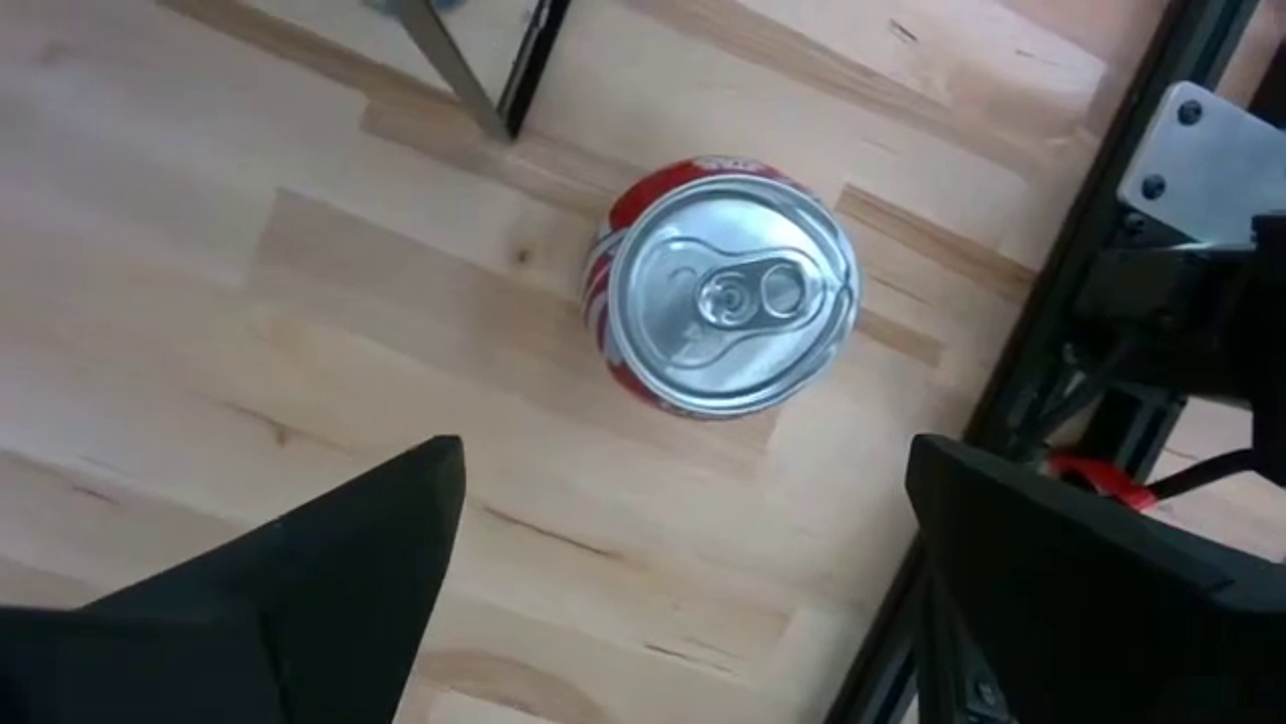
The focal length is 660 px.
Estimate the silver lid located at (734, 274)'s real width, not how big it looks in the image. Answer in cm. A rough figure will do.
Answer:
5 cm
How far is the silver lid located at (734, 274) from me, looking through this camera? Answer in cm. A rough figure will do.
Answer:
14 cm
